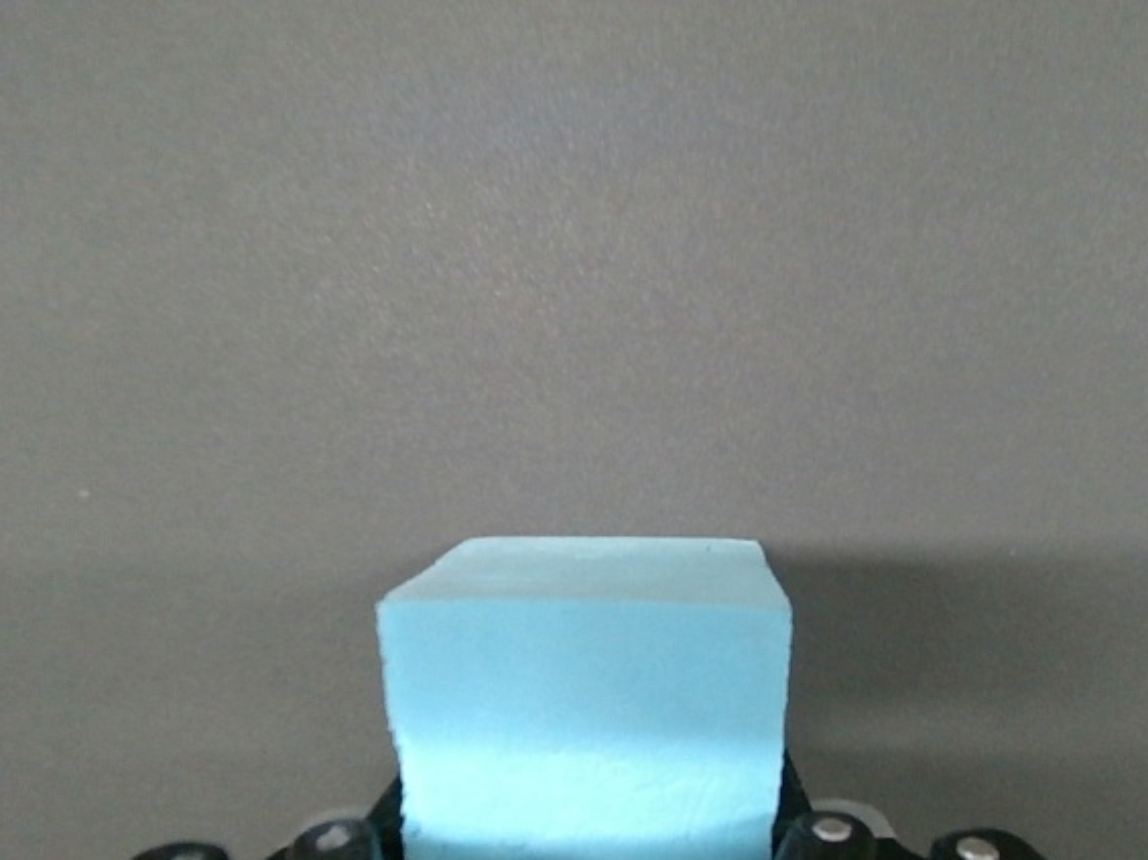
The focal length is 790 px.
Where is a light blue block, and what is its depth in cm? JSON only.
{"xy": [584, 690], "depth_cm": 10.5}
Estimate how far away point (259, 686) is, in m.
0.17
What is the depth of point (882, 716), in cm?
17.1
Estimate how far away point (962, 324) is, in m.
0.16
